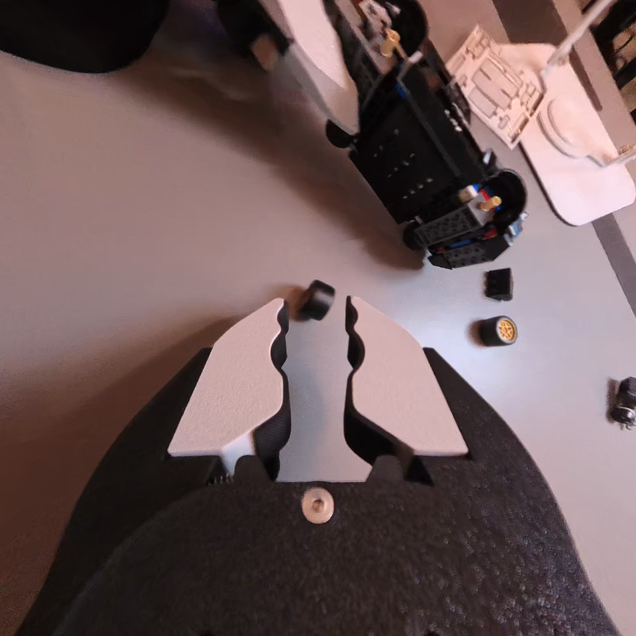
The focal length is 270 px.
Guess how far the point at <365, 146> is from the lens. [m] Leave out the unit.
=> 0.18
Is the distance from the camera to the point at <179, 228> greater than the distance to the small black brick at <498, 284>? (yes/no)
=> no
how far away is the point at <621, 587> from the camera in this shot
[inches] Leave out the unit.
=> 8
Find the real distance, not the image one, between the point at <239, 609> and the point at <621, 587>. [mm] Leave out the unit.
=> 347
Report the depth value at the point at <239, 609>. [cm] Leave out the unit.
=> 4
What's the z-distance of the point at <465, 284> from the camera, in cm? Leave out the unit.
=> 23
